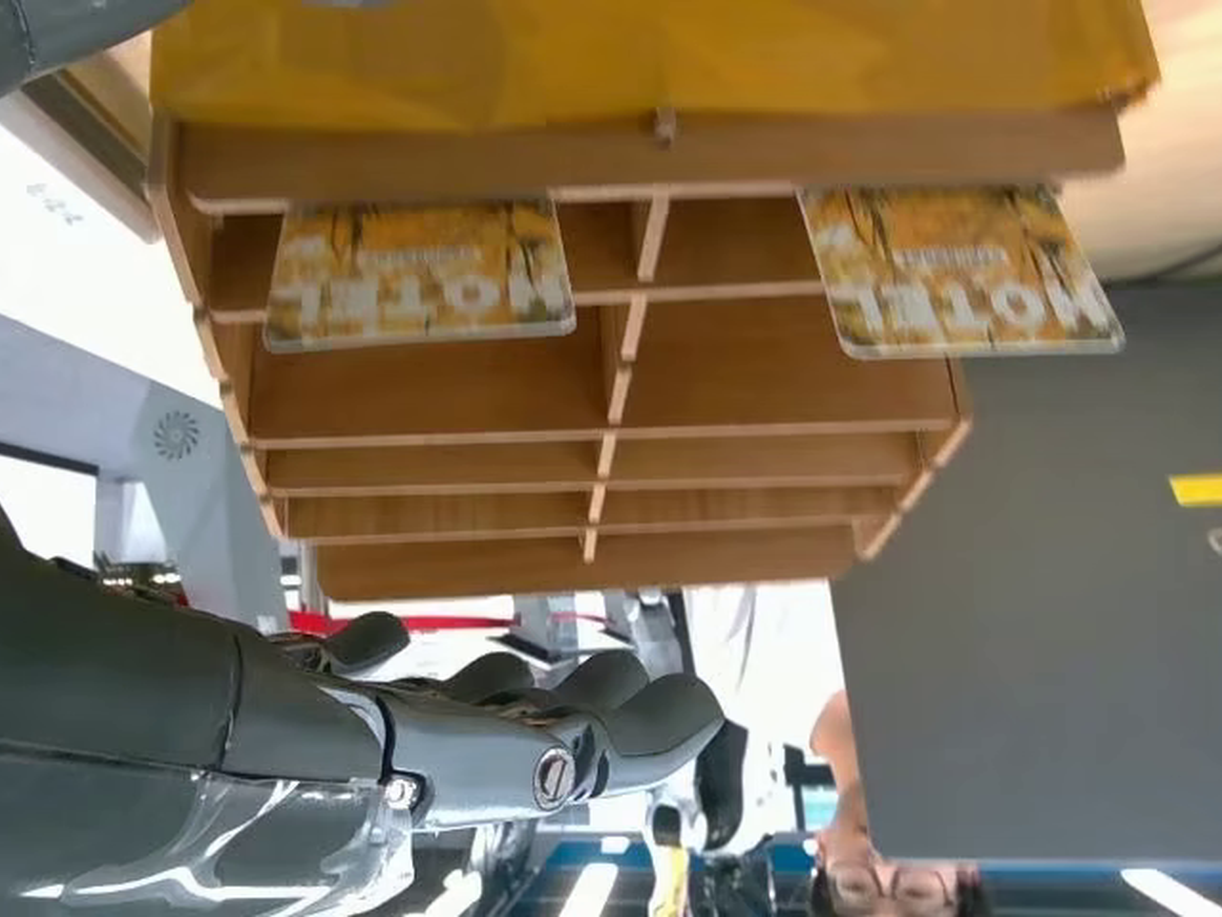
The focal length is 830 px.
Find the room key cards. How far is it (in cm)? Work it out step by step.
Position in the image: (422, 272)
Edge pixels: (272, 281), (566, 263)
Span in the image = √((566 - 272)² + (281 - 263)²) = 295 px
Real span ≈ 5.4 cm
Depth = focal length · real span / span in the image = 830 · 5.4 / 295 = 15.2 cm
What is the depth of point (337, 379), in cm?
23.1
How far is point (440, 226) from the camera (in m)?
0.163
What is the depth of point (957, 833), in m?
0.313
